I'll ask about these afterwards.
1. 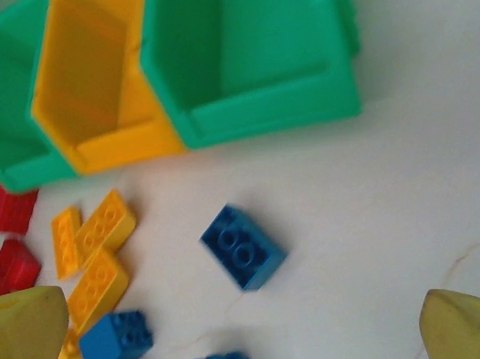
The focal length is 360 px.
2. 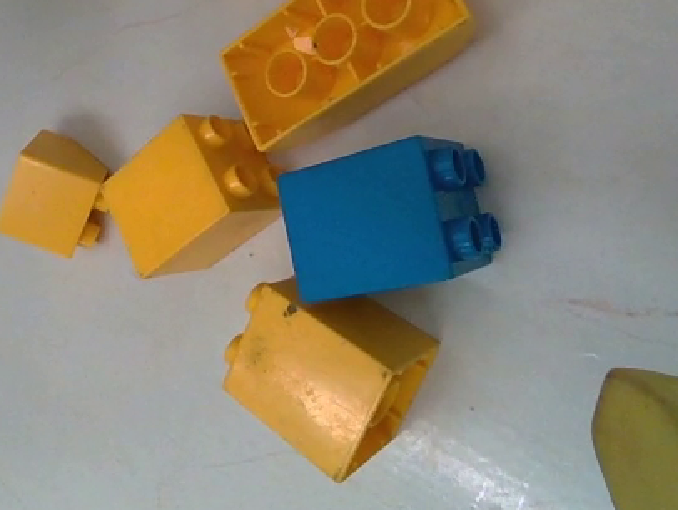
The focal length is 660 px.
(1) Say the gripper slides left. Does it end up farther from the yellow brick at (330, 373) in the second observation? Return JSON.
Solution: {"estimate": true}
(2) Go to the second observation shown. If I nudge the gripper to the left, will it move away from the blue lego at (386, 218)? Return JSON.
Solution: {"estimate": true}
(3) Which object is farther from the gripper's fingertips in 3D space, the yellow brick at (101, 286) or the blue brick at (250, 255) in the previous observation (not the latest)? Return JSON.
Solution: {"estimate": "yellow brick"}
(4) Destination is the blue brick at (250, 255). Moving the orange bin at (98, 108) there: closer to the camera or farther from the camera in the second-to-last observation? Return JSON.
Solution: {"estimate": "closer"}
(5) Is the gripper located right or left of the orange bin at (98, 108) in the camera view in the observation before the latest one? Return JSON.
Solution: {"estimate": "right"}
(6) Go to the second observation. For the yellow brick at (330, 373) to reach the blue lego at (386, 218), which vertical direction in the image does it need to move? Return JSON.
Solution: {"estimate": "up"}
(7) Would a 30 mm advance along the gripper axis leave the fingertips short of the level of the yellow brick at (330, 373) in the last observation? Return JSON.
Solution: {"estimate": true}
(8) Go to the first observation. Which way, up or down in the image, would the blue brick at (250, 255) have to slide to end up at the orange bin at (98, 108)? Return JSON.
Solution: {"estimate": "up"}
